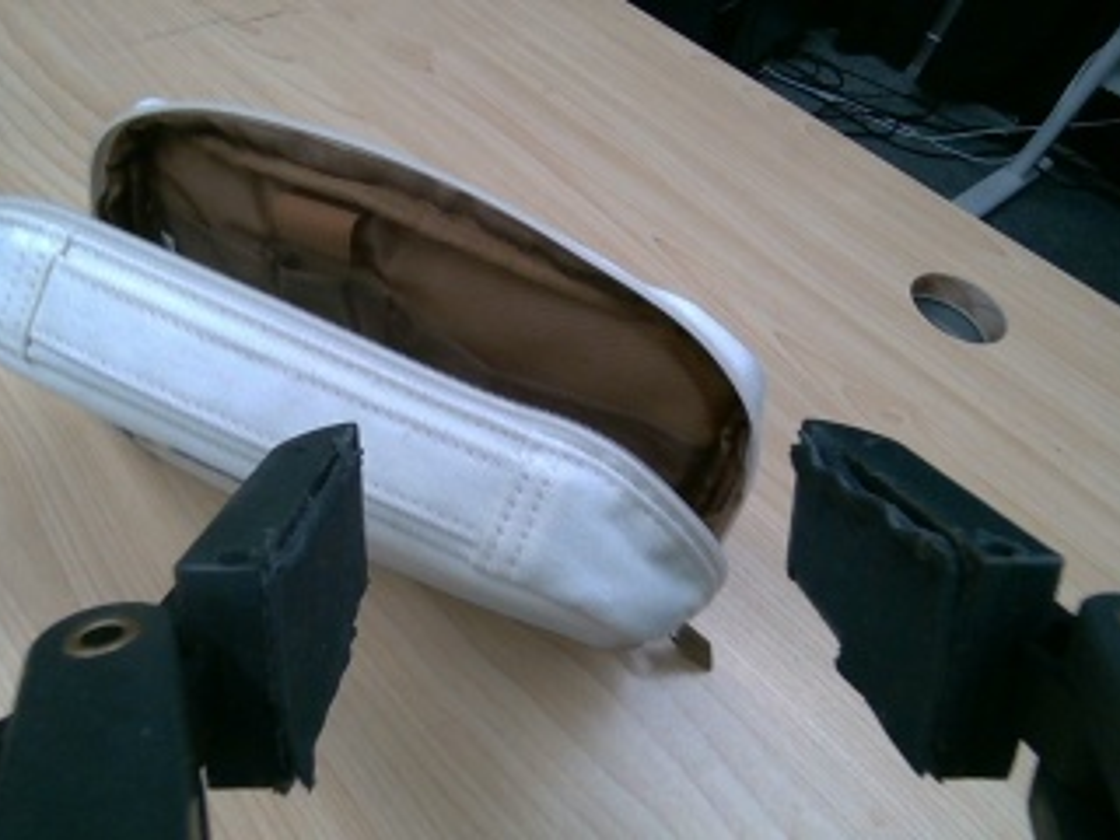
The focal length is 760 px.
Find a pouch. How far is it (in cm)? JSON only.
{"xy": [190, 341], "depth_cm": 16.6}
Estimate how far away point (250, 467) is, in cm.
16.7
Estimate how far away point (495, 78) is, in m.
0.44
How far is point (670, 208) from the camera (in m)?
0.39
